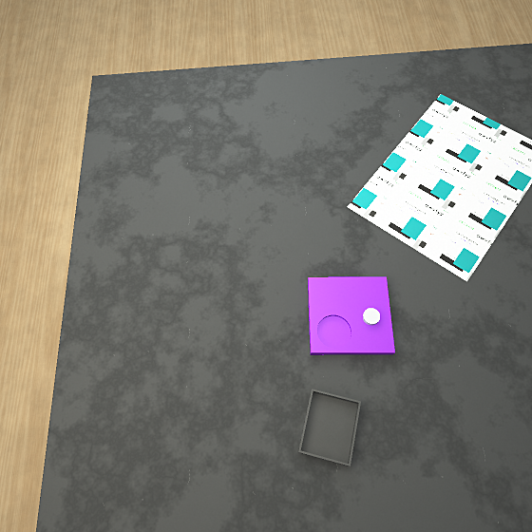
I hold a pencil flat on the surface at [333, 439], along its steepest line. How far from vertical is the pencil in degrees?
90

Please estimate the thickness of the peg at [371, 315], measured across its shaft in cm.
2.3

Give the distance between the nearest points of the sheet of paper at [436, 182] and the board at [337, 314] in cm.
7.1

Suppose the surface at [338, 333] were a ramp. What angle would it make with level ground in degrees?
0

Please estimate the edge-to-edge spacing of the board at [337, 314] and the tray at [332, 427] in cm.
4.8

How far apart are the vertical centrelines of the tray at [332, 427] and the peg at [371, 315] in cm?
15.7

